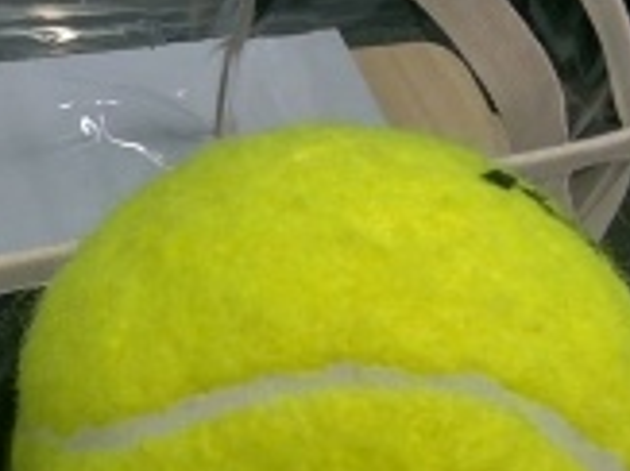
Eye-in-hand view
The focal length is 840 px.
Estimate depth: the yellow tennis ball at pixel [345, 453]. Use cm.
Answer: approx. 6 cm
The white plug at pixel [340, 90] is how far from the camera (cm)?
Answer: This image doesn't seem to have a white plug in it.
